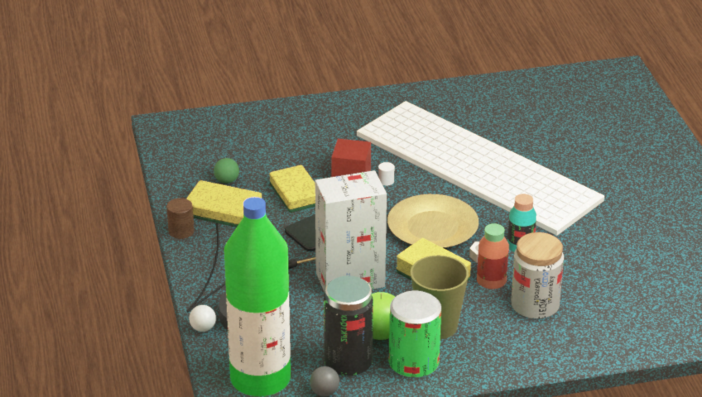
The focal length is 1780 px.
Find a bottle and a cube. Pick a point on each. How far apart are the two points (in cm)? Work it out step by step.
Bottle: at (521, 219), depth ~ 281.0 cm
Cube: at (351, 157), depth ~ 296.6 cm
Difference across the image ~ 28.6 cm
Depth difference = 296.6 - 281.0 = 15.6 cm
Distance = sqrt(difference across the image**2 + depth difference**2) = sqrt(28.6**2 + 15.6**2) = 32.6 cm
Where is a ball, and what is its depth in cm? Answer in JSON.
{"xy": [226, 170], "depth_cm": 297.5}
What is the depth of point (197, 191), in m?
2.94
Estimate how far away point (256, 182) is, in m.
3.01
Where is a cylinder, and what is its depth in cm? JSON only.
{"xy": [387, 174], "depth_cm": 298.6}
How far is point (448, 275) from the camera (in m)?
2.68
